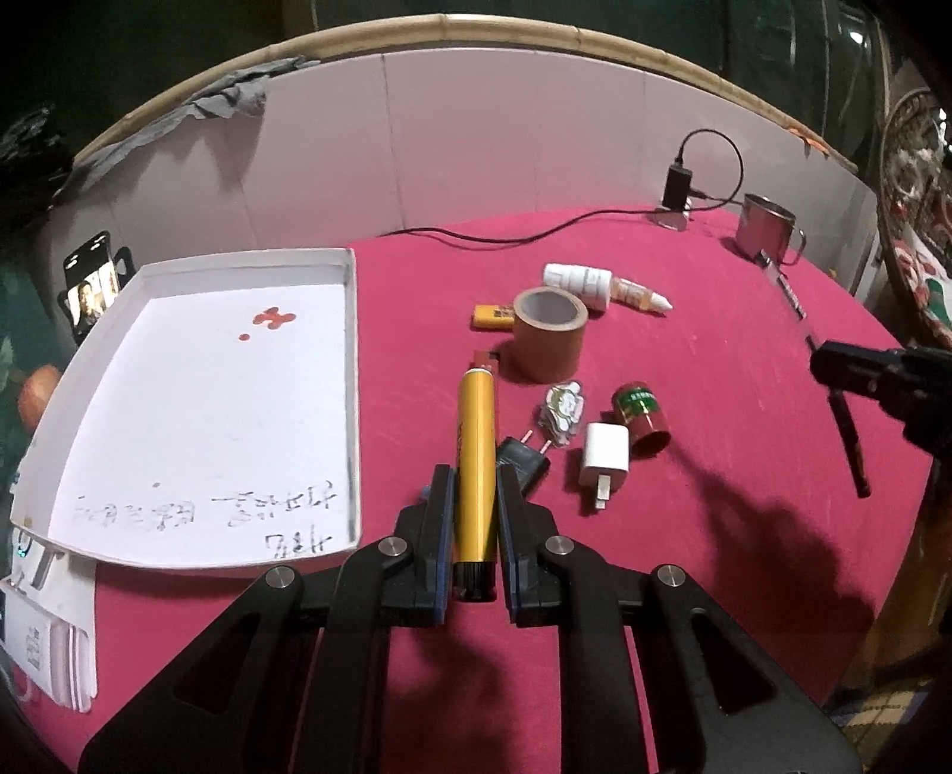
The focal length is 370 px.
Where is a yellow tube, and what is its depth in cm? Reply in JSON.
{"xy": [476, 441], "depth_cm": 11.6}
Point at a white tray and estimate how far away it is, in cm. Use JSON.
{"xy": [351, 381], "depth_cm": 22.6}
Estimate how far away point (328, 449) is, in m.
0.216
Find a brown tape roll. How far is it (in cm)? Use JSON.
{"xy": [549, 334], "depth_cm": 22.6}
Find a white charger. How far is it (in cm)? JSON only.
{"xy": [604, 462], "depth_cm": 18.1}
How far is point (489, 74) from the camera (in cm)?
33.3
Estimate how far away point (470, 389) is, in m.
0.130
